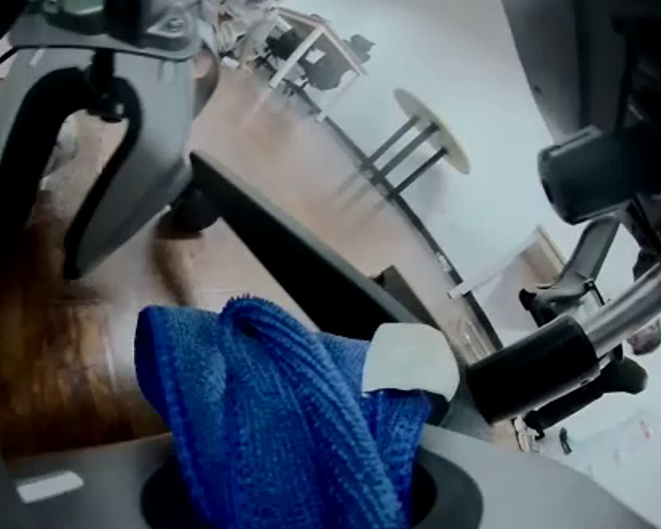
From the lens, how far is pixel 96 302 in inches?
6.07

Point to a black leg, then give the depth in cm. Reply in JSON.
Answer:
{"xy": [302, 264], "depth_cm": 18.3}

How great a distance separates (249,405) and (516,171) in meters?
2.862

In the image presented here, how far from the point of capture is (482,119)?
6.983ft

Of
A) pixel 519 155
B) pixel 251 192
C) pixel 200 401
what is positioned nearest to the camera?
pixel 200 401

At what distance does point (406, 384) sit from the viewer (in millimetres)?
67

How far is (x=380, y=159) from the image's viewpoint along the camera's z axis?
240.3cm

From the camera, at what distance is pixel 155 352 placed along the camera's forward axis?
57mm

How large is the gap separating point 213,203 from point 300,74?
344.7 centimetres

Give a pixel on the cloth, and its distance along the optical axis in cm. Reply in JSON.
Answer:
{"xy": [280, 441], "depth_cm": 5.2}

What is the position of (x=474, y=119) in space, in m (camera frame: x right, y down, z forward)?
(1.499, -1.540, 2.165)

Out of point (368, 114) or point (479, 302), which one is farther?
point (368, 114)

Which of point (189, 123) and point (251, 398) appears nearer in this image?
point (251, 398)

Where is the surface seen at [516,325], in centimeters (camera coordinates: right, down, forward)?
(178.8, 53.3, 195.1)

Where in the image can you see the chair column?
(573, 346)

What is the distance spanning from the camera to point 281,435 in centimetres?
5.3

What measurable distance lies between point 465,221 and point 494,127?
41.42 inches

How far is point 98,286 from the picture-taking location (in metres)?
0.162

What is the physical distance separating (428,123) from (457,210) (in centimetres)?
87.3

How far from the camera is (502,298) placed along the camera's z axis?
2.029 m
